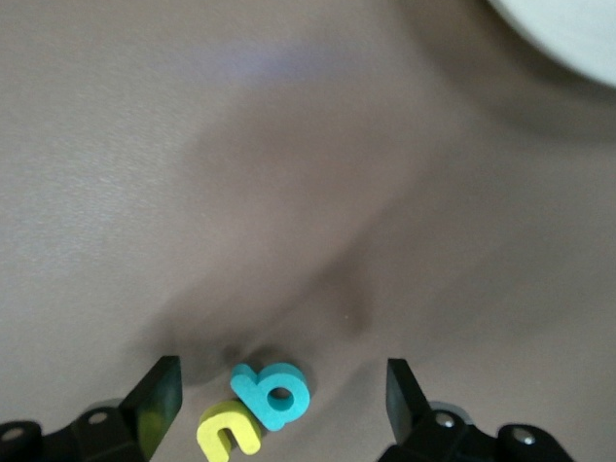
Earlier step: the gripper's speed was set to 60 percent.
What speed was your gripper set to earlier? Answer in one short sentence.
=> The gripper's speed was set to 60 percent.
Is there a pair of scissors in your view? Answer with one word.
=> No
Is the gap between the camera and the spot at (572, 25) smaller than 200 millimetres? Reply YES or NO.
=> YES
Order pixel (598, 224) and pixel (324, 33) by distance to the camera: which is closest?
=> pixel (324, 33)
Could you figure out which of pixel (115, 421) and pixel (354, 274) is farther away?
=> pixel (354, 274)
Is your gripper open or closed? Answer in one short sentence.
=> Your gripper is open.
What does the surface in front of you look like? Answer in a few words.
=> A plain, smooth greyish-beige surface
